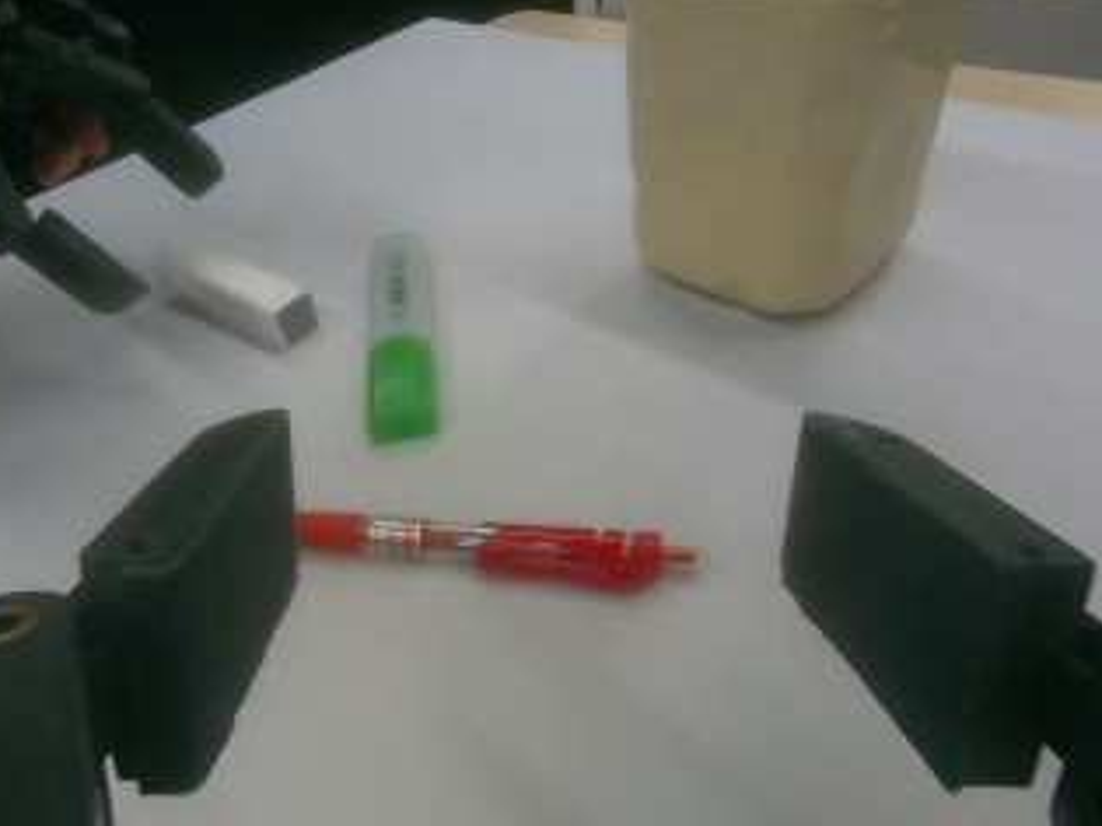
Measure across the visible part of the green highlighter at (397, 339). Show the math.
Real size ≈ 2.2 cm
Endpoints: (372, 339), (432, 339)
Apparent size = 432 - 372 = 60 px
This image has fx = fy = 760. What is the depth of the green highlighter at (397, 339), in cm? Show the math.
Depth = focal length * real size / apparent size = 760 * 2.2 / 60 = 27.9 cm
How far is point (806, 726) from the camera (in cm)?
17.0
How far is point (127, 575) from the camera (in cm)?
6.4
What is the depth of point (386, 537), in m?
0.218
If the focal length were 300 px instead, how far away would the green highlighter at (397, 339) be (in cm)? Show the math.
Depth = focal length * real size / apparent size = 300 * 2.2 / 60 = 11.0 cm
